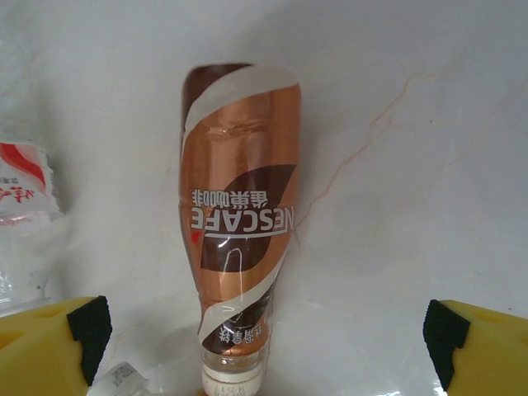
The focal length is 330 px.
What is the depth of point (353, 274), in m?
0.175
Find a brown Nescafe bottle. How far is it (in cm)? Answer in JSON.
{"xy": [241, 128], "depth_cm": 13.6}
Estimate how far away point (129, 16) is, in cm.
22.4
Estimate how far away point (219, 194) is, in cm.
13.9
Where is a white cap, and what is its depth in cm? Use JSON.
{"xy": [219, 383], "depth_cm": 16.1}
